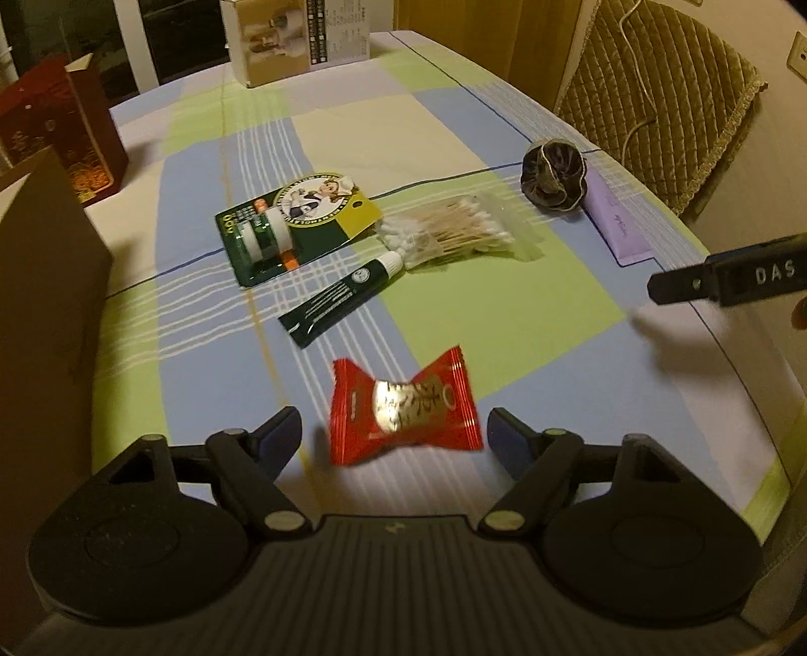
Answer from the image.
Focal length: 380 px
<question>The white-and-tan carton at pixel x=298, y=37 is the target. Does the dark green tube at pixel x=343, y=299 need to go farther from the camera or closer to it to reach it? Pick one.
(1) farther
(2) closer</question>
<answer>(1) farther</answer>
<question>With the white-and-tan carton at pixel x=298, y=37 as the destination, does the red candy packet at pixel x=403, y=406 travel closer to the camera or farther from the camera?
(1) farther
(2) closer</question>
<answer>(1) farther</answer>
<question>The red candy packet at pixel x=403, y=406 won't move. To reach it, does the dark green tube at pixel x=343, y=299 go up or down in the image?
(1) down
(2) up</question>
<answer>(1) down</answer>
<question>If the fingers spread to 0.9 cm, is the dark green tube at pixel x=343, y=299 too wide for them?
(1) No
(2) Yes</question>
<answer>(2) Yes</answer>
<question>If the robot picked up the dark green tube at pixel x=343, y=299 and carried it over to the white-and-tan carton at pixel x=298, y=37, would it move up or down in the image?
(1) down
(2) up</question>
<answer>(2) up</answer>
